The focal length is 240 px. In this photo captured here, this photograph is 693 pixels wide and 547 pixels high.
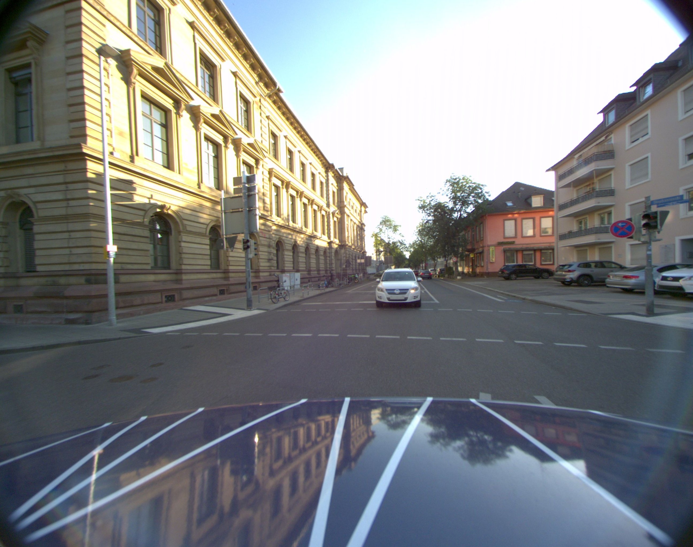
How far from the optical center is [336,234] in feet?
123

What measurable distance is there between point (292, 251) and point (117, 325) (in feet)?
50.7

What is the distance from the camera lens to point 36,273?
8.97 m

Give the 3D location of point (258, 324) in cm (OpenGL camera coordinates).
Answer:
(-316, -172, -862)

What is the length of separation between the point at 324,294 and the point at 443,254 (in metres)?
29.1

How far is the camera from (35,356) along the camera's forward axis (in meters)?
5.92

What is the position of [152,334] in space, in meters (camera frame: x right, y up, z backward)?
(-6.11, -1.81, -7.62)

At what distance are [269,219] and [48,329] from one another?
12420 millimetres

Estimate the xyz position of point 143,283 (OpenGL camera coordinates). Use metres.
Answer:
(-8.12, -0.30, -9.67)

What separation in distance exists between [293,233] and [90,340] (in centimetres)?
1759

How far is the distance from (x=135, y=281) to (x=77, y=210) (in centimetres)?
284

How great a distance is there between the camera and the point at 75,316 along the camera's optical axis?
811cm

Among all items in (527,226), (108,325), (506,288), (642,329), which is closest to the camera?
(642,329)

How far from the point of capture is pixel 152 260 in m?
10.7

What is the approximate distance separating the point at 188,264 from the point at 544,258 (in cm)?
3725

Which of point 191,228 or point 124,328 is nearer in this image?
point 124,328

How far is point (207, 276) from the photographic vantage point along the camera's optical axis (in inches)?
502

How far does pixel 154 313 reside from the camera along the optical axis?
9886 millimetres

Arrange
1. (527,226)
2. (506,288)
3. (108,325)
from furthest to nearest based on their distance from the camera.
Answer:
(527,226)
(506,288)
(108,325)

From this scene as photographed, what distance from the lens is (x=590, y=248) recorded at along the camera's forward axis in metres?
20.0

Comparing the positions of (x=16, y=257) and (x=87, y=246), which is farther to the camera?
(x=16, y=257)

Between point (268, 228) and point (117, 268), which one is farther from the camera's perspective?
point (268, 228)

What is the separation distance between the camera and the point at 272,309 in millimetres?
11788
